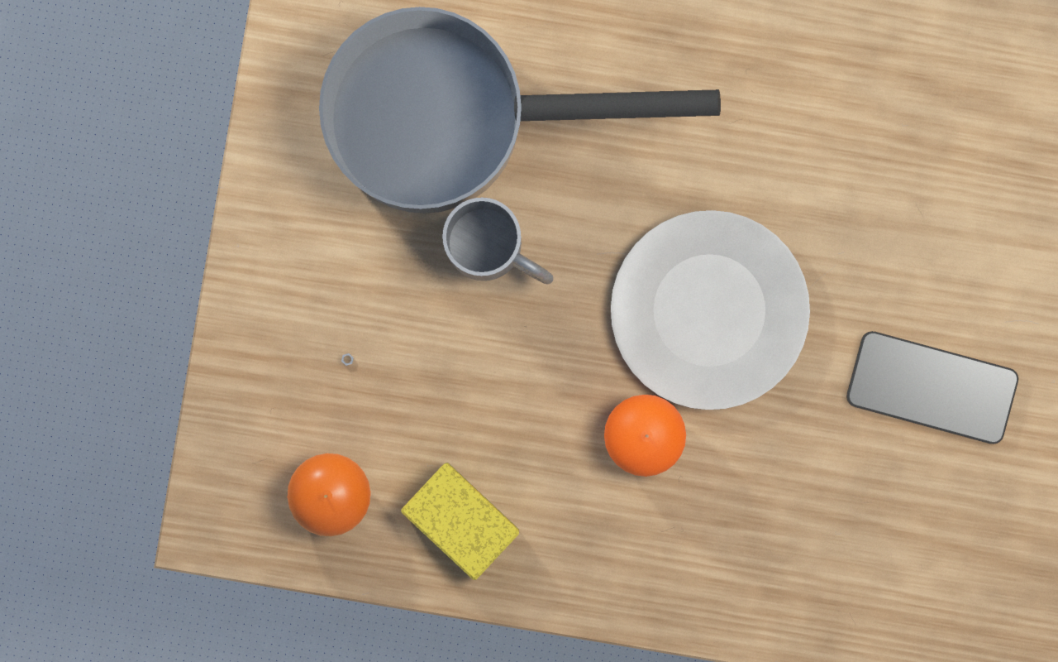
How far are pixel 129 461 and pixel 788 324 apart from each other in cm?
117.9

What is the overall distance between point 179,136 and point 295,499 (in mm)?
1080

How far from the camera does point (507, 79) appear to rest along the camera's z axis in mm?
2432

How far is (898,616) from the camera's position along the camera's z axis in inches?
96.00

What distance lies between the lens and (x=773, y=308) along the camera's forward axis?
2.438 meters

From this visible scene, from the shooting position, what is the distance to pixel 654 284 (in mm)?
2440

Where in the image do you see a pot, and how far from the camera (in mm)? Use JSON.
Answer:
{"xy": [448, 108], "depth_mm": 2446}

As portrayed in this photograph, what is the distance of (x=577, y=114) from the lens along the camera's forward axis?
92.47 inches

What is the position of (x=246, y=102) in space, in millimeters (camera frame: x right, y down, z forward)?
(-247, -200, 2450)

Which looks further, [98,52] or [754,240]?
[98,52]

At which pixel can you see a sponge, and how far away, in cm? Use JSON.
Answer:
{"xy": [460, 520], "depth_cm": 240.2}

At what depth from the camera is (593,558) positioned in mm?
2440

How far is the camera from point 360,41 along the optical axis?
7.875 feet

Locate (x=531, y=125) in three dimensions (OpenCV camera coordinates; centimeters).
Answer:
(0.3, -18.0, 244.9)

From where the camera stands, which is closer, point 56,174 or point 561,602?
point 561,602

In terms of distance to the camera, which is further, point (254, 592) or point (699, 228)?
point (254, 592)

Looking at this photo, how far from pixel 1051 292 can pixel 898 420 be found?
0.175 metres

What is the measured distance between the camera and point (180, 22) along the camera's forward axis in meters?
3.377

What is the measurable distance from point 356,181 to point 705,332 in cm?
33.5
